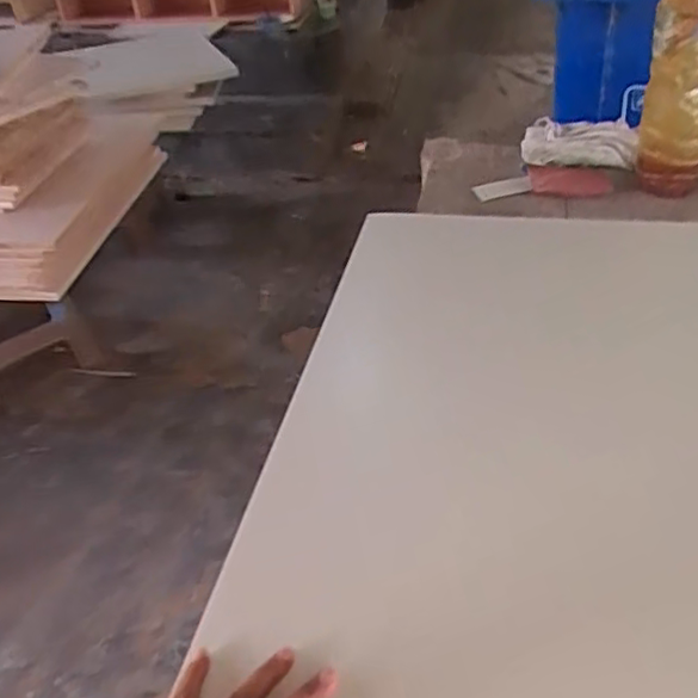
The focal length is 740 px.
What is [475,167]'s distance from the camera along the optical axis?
1.08 m

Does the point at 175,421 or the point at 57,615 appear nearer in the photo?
the point at 57,615

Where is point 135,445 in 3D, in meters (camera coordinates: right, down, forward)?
(-0.529, 0.238, 1.885)

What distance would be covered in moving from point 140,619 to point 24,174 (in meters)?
1.03

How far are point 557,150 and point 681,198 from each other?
19.5 cm

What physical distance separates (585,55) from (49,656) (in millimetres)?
1569

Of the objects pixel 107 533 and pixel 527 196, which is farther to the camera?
pixel 107 533

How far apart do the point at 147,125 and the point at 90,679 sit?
164.3 centimetres

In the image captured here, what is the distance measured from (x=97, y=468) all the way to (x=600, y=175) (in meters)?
1.37

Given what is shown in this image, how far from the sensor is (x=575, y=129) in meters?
1.09

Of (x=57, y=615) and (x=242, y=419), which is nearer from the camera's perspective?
(x=57, y=615)

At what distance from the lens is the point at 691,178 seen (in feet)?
3.16

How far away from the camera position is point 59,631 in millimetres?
1477

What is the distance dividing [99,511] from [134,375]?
0.46 meters

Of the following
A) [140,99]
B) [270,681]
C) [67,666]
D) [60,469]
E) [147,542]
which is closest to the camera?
[270,681]

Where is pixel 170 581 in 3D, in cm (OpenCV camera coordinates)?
(-34.6, 45.0, 148.7)

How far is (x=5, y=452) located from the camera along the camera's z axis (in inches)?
74.92

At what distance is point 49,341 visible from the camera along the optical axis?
204.7 centimetres

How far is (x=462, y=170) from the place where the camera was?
108.6cm

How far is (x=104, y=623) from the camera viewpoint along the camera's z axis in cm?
146.2

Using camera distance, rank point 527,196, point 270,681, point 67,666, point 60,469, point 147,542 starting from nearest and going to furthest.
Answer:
1. point 270,681
2. point 527,196
3. point 67,666
4. point 147,542
5. point 60,469

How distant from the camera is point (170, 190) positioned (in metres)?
2.84

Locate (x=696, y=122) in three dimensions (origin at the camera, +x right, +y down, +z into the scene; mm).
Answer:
(440, -287, 903)
